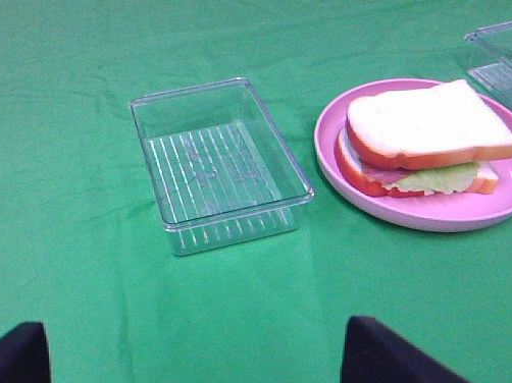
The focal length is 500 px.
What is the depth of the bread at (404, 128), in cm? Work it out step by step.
Real size: about 13.7 cm
Edge pixels: (348, 135), (498, 117)
Size in pixels = sqrt((498 - 348)^2 + (135 - 117)^2) = 151 px
Distance from the camera = focal length * real size / size in pixels = 500 * 13.7 / 151 = 45.4 cm
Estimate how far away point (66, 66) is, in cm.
66.9
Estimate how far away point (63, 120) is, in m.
0.593
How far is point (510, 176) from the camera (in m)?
0.485
